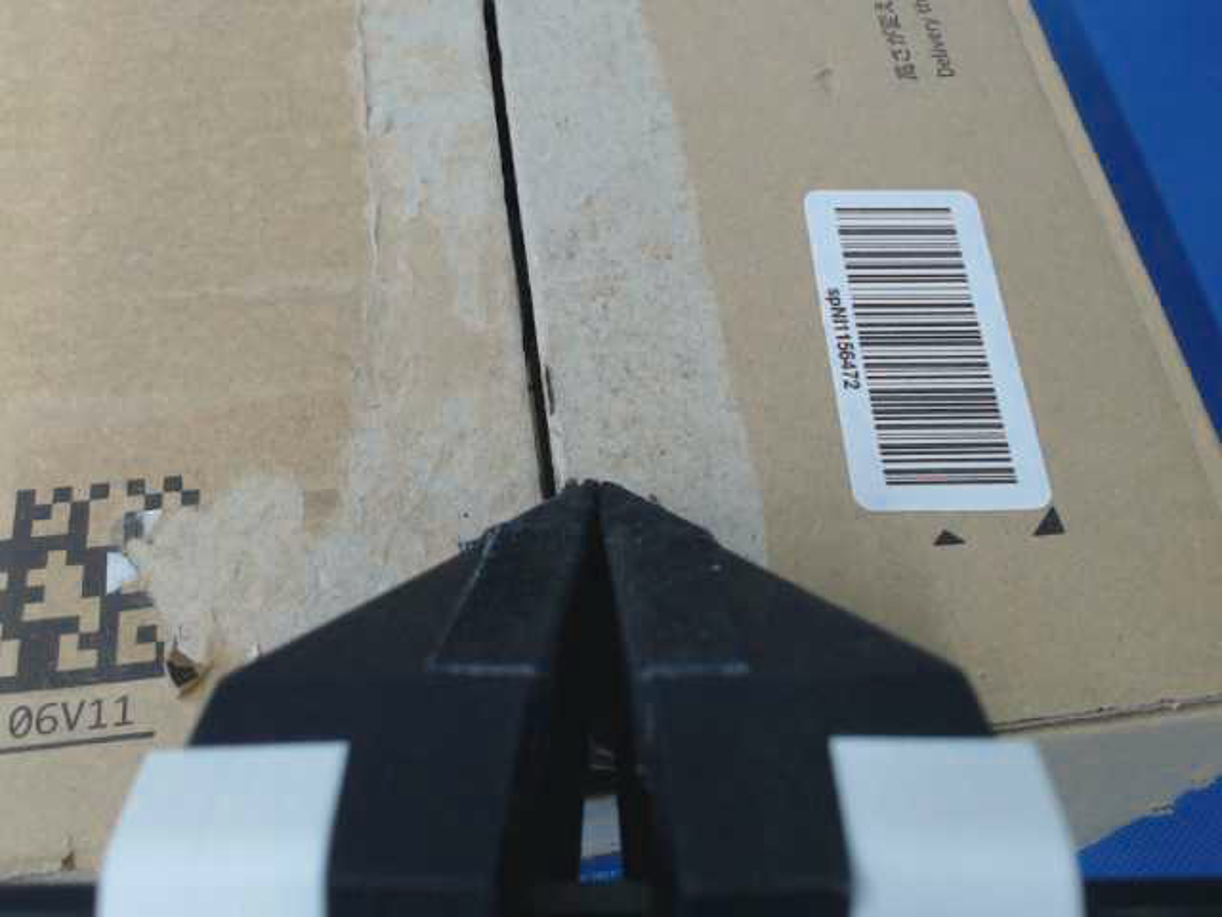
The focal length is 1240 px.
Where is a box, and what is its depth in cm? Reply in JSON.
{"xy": [676, 125], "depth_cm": 17.0}
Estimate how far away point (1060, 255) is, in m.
0.165
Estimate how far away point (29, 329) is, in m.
0.155
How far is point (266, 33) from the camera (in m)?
0.178
